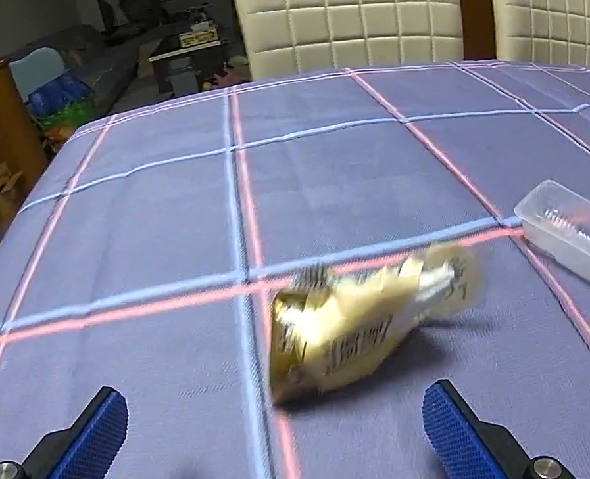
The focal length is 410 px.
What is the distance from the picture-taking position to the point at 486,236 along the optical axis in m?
0.215

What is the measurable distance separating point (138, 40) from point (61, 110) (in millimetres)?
2980

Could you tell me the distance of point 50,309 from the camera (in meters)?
0.209

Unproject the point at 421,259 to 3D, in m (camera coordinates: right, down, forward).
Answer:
(0.046, 0.007, 0.141)

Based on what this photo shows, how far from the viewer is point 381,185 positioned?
0.871 ft

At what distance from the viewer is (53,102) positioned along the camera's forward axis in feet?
6.850

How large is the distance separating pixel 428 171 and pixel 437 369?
0.162 m

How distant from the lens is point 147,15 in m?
4.887

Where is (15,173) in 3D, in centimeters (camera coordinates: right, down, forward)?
(-152.8, -40.5, 182.5)

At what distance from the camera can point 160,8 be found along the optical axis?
4.903 metres

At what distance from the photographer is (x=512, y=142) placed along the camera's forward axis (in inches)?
12.01

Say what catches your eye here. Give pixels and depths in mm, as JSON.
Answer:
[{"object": "purple checked tablecloth", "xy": [157, 225], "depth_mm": 261}]

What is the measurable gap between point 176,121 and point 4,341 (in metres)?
0.296

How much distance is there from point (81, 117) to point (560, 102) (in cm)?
256.3

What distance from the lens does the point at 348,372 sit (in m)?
0.145

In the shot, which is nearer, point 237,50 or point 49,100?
point 49,100

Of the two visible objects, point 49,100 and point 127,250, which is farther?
point 49,100

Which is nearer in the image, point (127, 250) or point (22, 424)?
point (22, 424)
